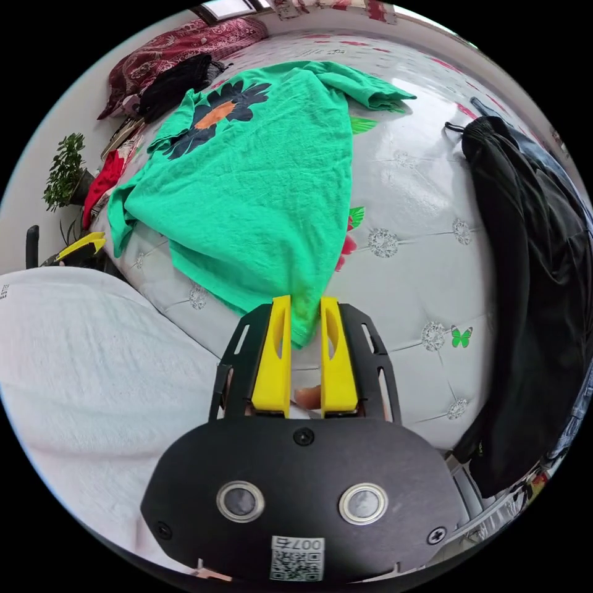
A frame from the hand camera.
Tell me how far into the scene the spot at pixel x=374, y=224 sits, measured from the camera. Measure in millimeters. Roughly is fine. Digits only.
190
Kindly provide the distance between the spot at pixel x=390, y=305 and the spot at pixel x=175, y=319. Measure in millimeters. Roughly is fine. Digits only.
322
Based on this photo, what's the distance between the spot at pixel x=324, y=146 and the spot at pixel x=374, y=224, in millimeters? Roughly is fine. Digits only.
126
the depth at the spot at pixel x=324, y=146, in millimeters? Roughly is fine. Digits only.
175
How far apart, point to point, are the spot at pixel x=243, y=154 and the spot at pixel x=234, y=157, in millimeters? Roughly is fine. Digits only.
15
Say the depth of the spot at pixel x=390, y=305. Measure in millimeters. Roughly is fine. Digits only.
189
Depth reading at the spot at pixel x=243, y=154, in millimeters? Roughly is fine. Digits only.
192
